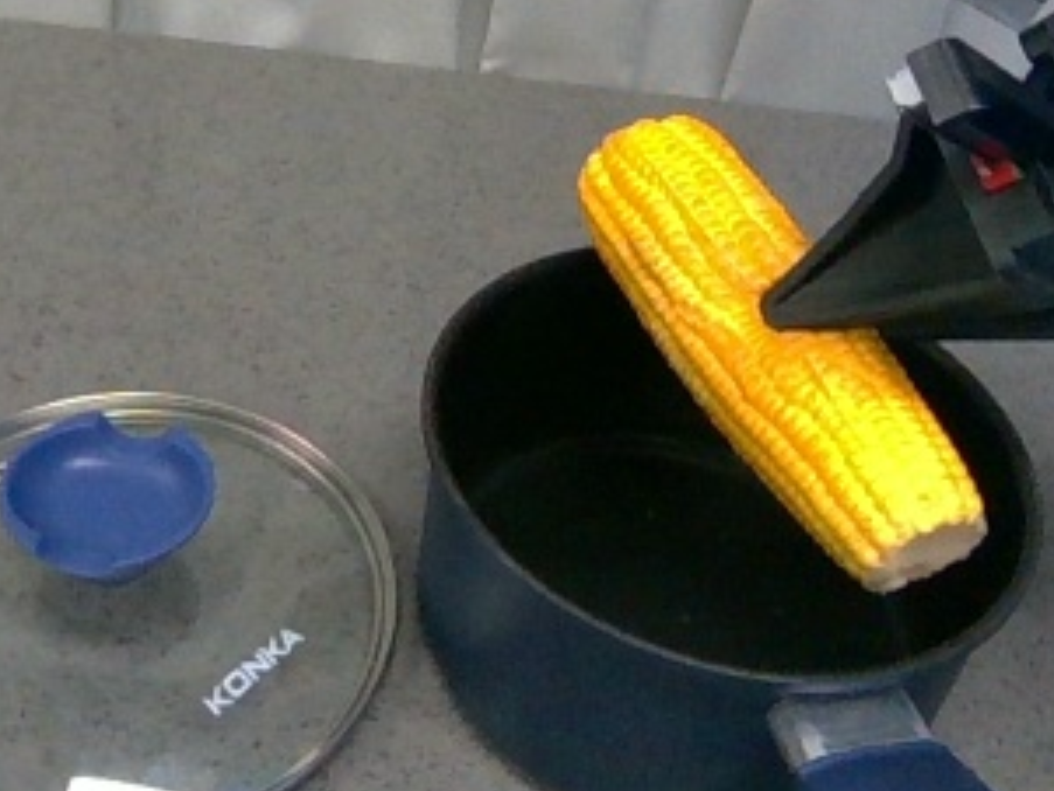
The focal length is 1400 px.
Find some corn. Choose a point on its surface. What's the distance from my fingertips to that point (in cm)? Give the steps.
Where the fingertips would meet: at (494, 462), depth ~ 10.2 cm
Corn: at (824, 411), depth ~ 33.9 cm
Forward = object depth - fingertip depth = 33.9 - 10.2 = 23.7 cm
Right of the fingertips ~ 10.4 cm
Down from the fingertips ~ 3.1 cm
Straight-line distance = sqrt(forward**2 + right**2 + down**2) = sqrt(23.7**2 + 10.4**2 + 3.1**2) = 26.1 cm
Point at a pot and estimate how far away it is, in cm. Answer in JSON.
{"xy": [614, 701], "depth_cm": 34.5}
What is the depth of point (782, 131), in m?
0.698
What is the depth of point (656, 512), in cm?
46.8
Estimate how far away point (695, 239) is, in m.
0.377
